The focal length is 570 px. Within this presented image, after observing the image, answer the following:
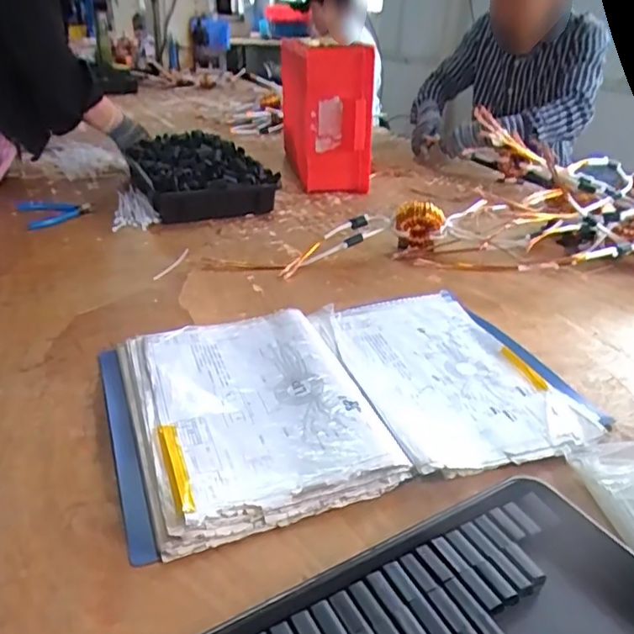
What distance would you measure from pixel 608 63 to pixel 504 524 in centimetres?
130.5

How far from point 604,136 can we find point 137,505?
1.474 metres

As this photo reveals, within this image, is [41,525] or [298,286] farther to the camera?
[298,286]

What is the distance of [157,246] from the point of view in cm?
97.8

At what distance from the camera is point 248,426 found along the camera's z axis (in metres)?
0.549

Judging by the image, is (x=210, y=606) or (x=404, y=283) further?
(x=404, y=283)

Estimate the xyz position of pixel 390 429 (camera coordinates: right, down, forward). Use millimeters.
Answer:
(70, 107, 544)

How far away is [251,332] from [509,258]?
1.613 ft

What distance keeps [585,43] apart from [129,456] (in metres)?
1.402

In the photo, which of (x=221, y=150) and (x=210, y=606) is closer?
(x=210, y=606)

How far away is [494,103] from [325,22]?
35.36 inches

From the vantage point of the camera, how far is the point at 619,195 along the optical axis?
3.334ft

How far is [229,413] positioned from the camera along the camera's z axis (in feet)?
1.839

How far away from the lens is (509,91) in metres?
1.536

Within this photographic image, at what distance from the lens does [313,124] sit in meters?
1.173

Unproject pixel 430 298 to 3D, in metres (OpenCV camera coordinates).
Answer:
(0.162, -0.027, 0.815)

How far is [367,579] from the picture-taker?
1.326 ft

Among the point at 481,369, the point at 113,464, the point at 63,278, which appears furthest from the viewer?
the point at 63,278

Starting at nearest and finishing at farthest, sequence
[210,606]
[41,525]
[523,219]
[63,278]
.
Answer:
1. [210,606]
2. [41,525]
3. [63,278]
4. [523,219]

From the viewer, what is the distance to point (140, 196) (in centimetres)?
114.5

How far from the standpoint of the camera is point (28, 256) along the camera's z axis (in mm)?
887

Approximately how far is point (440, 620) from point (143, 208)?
3.065 ft

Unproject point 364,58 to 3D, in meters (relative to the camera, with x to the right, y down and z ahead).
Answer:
(0.091, -0.496, 1.098)
